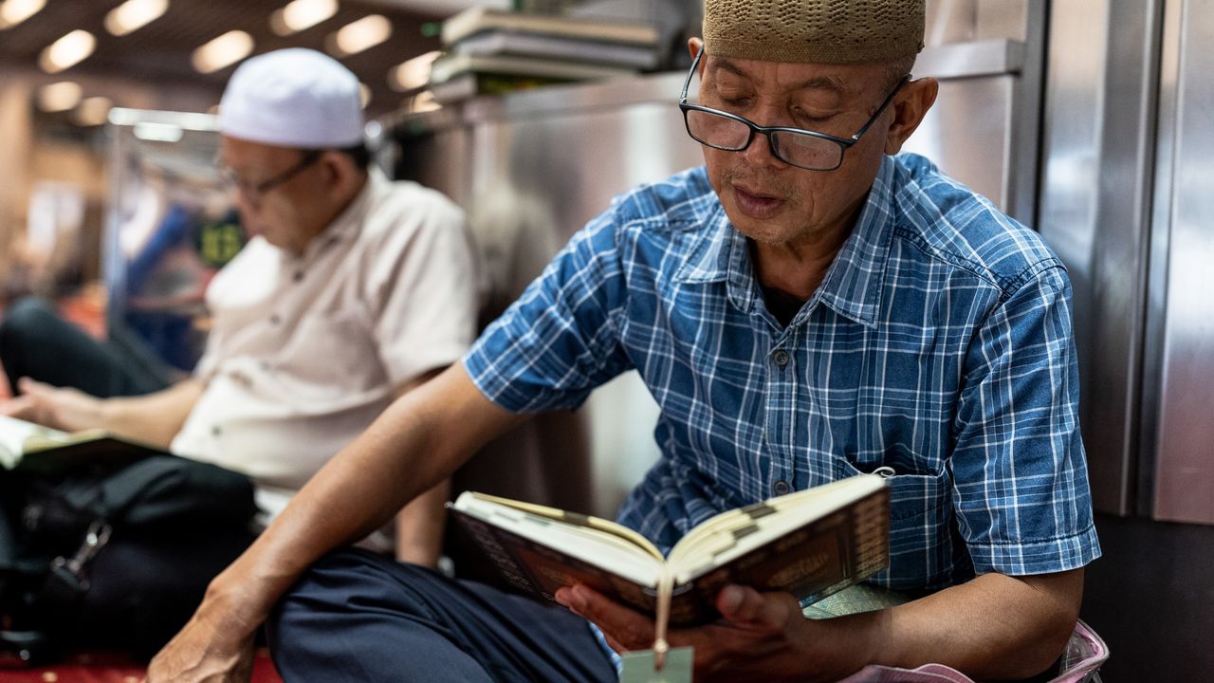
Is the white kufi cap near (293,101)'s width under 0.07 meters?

no

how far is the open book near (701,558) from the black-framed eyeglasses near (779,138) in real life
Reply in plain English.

Estimated: 0.37 meters.

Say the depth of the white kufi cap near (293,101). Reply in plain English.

It's about 2.15 meters away.

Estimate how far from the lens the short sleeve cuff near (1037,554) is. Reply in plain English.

It's 1.32 meters away.

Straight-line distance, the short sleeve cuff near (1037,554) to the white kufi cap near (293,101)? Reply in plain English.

Best guess: 1.20 meters.

